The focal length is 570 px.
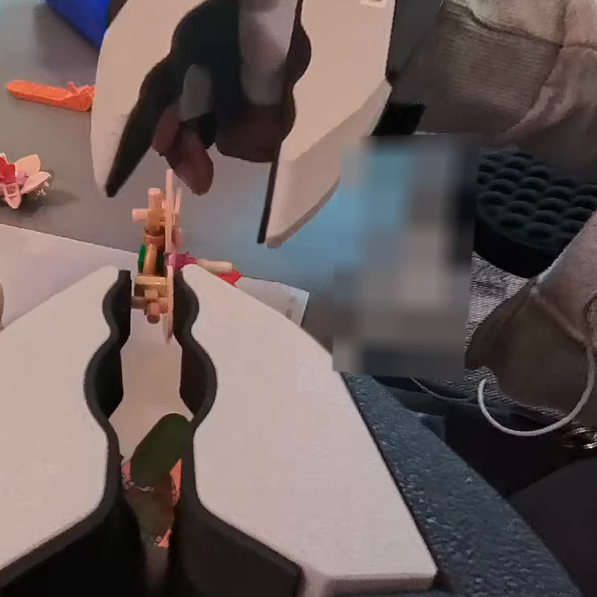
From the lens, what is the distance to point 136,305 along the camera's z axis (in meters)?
0.13

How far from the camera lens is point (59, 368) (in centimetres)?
8.7

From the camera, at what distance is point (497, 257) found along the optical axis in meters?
0.40

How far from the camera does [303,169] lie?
6.02 inches

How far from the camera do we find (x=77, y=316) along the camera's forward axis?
10.0 cm

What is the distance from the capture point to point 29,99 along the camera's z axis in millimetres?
365

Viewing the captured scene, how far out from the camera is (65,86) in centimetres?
38.5

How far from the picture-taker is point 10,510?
6.4cm
